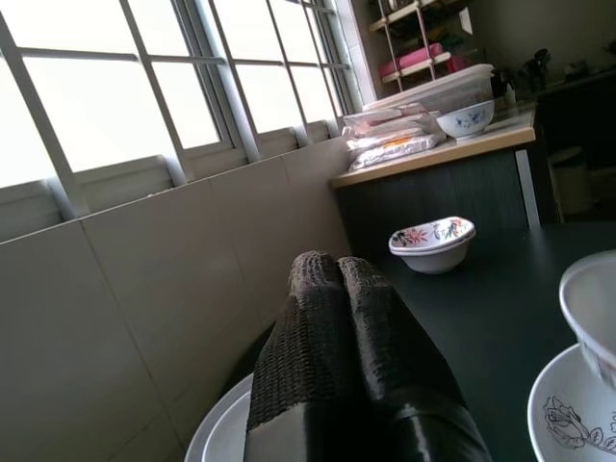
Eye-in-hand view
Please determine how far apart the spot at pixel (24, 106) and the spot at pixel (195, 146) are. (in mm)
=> 287
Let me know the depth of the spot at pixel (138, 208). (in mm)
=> 462
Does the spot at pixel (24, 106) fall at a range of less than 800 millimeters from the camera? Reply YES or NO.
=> YES
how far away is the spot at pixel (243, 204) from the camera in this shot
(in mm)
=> 623
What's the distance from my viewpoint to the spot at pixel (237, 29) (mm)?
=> 846
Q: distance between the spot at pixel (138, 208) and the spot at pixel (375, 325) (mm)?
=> 453
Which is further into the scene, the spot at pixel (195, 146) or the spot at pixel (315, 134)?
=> spot at pixel (315, 134)
